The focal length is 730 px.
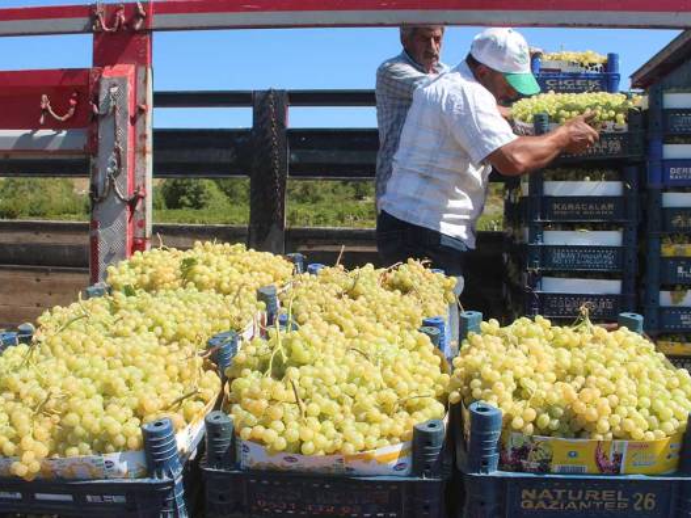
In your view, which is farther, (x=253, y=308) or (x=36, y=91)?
(x=36, y=91)

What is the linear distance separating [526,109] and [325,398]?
281 cm

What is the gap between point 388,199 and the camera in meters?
3.35

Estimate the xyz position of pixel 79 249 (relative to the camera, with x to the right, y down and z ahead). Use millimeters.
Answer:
(-2046, -71, 5673)

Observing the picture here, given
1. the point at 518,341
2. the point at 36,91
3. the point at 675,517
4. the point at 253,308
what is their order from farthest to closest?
the point at 36,91
the point at 253,308
the point at 518,341
the point at 675,517

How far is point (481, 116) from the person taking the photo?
290 centimetres

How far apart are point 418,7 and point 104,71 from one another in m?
1.48

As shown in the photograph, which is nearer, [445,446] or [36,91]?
[445,446]

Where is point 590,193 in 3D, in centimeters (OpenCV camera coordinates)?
(124, -33, 370)

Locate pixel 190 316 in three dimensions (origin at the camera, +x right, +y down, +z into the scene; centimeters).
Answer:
(-47, 17, 221)

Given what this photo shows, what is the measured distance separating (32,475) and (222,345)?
0.60 metres

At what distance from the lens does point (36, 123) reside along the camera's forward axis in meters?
3.57

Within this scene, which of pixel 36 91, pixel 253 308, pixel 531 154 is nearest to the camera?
pixel 253 308

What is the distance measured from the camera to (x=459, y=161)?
10.2 feet

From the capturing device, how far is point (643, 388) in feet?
5.27

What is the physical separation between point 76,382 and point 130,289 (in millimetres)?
1189

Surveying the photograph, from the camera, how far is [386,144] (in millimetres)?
3732

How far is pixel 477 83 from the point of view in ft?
10.2

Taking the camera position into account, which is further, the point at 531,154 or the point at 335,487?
the point at 531,154

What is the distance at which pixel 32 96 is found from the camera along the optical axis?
3.55 meters

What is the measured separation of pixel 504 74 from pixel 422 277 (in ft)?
3.31

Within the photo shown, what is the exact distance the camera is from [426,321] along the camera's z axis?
2261 mm

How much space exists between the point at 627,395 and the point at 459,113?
160 centimetres
